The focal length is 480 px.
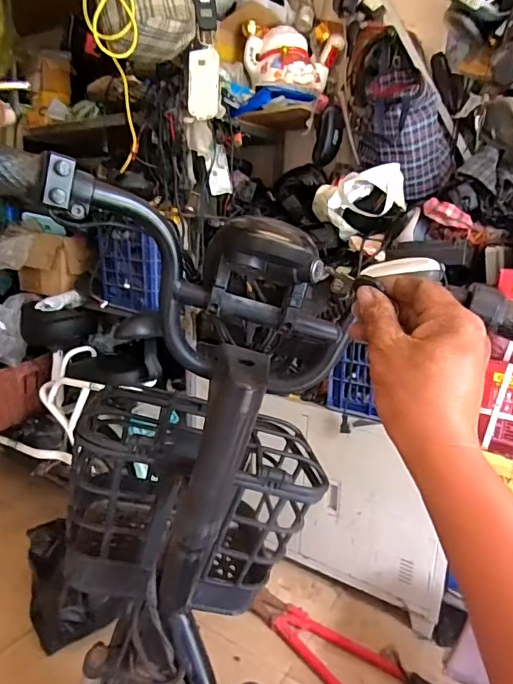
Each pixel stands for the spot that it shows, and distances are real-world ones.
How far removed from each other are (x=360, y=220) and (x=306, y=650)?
1.084 m

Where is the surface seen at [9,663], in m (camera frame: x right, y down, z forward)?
(-0.558, 0.724, 1.076)

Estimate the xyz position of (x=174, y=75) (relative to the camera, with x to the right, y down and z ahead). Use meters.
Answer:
(-0.221, -0.716, 1.282)

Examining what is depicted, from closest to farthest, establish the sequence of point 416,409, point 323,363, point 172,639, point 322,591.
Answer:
point 416,409 → point 323,363 → point 172,639 → point 322,591

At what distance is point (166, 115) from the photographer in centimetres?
127.0

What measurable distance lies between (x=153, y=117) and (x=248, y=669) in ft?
4.687

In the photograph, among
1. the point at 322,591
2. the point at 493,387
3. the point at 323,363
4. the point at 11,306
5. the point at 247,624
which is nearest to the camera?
the point at 323,363

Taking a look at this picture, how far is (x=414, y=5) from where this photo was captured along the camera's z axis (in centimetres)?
137.5

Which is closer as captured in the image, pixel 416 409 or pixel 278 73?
pixel 416 409

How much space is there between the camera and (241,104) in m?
1.345

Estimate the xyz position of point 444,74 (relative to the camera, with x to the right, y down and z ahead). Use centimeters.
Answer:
(53.1, -75.5, 134.6)

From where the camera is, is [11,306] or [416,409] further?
[11,306]

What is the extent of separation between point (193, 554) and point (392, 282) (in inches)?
14.33

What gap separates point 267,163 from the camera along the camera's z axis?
5.579 feet

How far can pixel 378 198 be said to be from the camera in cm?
119.0

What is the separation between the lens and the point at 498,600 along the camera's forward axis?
246mm

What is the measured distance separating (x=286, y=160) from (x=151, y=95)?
0.575 meters

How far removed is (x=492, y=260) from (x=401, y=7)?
0.812m

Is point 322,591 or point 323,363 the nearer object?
point 323,363

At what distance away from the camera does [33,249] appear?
1.680m

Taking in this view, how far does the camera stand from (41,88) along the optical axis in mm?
1731

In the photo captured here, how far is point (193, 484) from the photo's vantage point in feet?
1.554

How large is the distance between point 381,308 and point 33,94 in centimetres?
192.8
